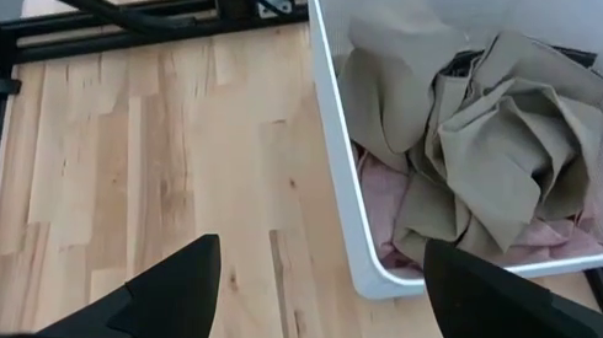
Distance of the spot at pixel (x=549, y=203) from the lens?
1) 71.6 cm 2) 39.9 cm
2)

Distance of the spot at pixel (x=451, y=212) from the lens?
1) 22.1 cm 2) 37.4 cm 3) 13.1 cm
2)

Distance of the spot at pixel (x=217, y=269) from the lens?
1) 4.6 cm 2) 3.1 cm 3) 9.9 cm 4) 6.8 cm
3)

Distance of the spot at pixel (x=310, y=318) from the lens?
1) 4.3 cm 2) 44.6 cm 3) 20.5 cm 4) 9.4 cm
2)

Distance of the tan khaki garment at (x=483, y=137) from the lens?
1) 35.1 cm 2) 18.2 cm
1)

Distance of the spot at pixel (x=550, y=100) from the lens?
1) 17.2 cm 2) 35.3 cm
2)

